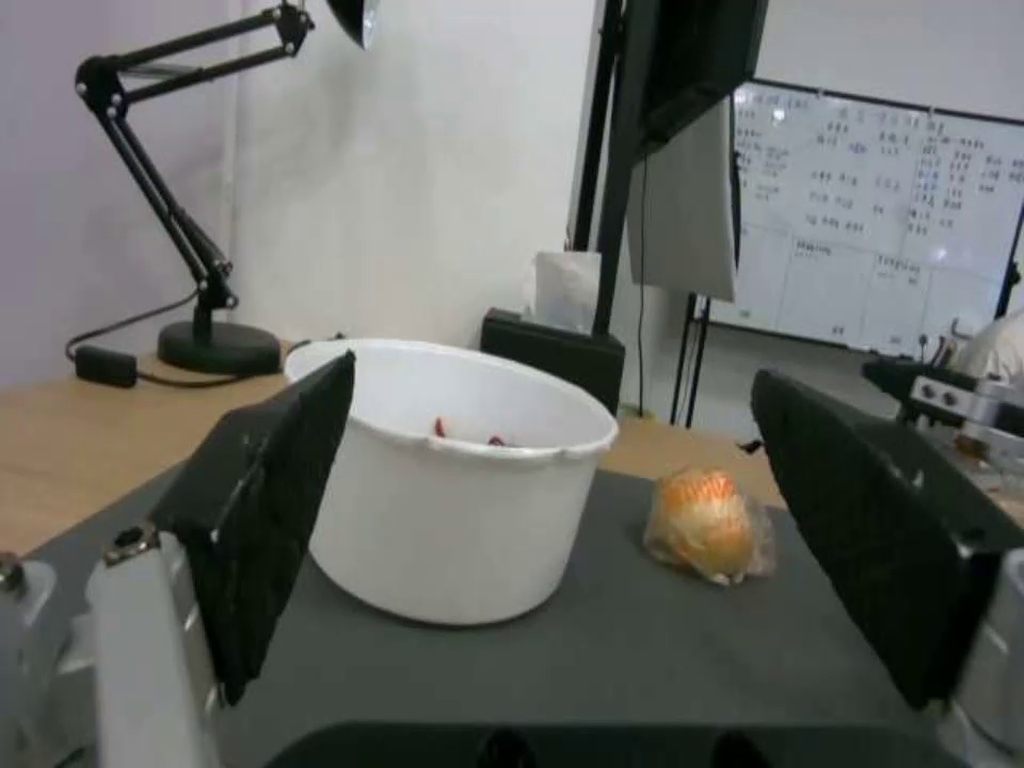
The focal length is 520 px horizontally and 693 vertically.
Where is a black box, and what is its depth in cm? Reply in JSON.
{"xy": [588, 361], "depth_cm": 71.8}
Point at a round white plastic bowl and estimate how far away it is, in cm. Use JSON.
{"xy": [438, 529], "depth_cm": 28.7}
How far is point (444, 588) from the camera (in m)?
0.30
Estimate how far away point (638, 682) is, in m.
0.30
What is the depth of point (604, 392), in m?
0.72
